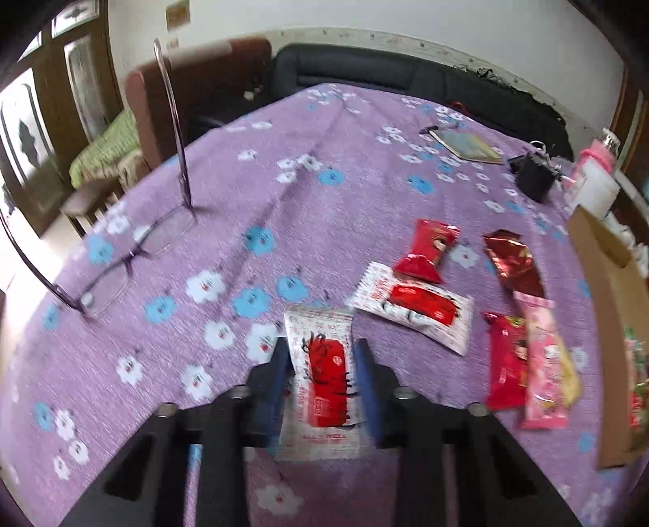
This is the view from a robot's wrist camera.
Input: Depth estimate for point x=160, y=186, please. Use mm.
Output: I'd estimate 203 millimetres.
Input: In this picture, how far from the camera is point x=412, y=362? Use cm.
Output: Roughly 12.1 centimetres.
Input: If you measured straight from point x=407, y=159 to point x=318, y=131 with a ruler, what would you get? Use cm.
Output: That's roughly 11.5 centimetres.
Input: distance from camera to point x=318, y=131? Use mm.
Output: 284 millimetres.
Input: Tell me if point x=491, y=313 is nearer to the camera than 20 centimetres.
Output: yep
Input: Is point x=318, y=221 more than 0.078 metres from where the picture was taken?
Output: yep
